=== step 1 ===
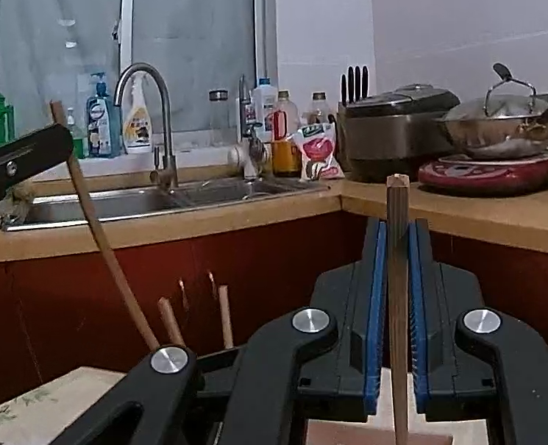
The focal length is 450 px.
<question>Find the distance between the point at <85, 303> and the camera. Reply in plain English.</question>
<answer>The point at <85, 303> sits about 0.877 m away.</answer>
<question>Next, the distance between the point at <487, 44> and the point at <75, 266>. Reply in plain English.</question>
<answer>They're about 1.289 m apart.</answer>
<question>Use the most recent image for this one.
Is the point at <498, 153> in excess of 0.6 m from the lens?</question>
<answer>yes</answer>
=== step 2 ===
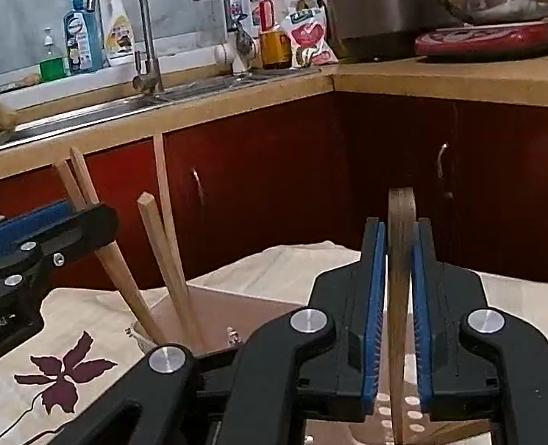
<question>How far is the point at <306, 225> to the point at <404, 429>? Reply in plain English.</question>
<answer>About 0.837 m apart.</answer>
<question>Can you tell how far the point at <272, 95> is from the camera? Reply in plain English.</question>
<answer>Its depth is about 0.913 m.</answer>
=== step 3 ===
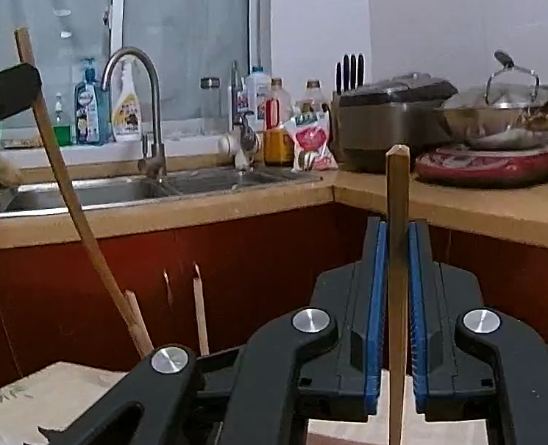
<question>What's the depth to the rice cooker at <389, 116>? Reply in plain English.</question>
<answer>Looks like 1.052 m.</answer>
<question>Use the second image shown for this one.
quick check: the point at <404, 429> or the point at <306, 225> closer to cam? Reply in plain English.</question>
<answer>the point at <404, 429></answer>
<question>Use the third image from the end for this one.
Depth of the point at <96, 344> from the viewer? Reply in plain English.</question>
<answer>Close to 0.895 m.</answer>
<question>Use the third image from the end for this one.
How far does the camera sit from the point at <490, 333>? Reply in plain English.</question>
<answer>Its depth is about 0.074 m.</answer>
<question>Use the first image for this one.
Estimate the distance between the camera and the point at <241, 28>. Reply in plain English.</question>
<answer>I'd say 1.686 m.</answer>
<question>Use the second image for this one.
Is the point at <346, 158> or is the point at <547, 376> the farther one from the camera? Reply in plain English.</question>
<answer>Looks like the point at <346, 158>.</answer>
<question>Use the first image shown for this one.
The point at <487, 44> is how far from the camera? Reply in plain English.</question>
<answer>About 1.209 m from the camera.</answer>
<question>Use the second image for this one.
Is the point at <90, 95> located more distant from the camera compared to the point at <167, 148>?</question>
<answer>yes</answer>
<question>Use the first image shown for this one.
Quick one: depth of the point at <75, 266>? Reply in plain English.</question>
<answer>Roughly 0.858 m.</answer>
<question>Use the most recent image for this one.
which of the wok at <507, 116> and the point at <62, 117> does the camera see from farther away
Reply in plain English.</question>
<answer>The point at <62, 117> is farther.</answer>
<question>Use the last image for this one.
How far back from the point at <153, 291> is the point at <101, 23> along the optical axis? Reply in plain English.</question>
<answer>Close to 0.528 m.</answer>
